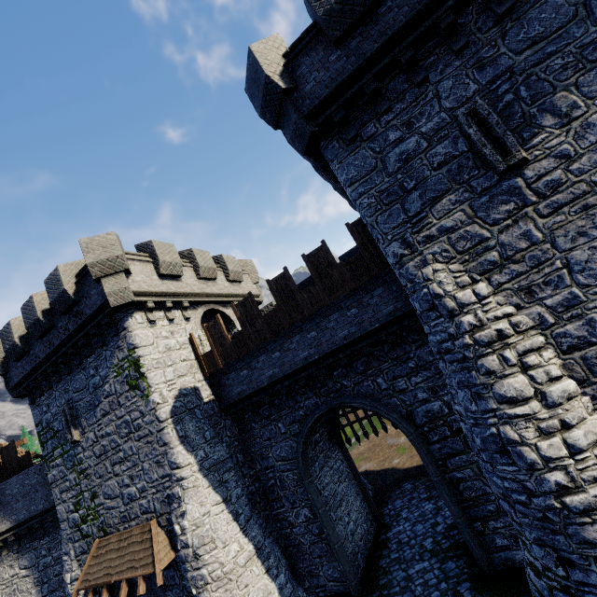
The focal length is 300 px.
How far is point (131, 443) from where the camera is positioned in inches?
484

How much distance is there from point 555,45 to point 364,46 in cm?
412

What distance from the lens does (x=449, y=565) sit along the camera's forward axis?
419 inches

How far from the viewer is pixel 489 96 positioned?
22.4 ft

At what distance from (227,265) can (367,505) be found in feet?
50.2

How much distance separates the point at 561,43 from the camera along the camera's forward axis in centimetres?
627

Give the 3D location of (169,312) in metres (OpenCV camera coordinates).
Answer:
(-6.12, 0.64, 14.15)

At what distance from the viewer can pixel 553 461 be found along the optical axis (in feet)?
19.1

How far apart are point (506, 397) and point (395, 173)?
582 centimetres

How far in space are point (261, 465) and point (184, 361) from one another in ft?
19.2

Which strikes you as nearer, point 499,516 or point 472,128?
point 472,128

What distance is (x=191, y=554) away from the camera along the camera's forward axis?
1027cm

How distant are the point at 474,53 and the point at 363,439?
2972 cm

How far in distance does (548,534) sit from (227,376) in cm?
1135

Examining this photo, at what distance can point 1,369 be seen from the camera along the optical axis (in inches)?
628

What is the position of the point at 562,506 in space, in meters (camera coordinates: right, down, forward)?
(5.09, 4.01, 5.74)

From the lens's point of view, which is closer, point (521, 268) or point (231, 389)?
point (521, 268)

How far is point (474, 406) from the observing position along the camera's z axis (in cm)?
672

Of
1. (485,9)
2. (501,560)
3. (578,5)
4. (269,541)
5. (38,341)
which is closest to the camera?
(578,5)

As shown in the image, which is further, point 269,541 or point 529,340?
point 269,541

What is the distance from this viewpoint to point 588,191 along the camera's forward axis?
607 centimetres

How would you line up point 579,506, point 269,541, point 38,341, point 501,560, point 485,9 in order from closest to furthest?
point 579,506
point 485,9
point 501,560
point 269,541
point 38,341

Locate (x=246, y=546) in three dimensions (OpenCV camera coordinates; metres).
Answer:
(-1.86, 8.89, 10.72)
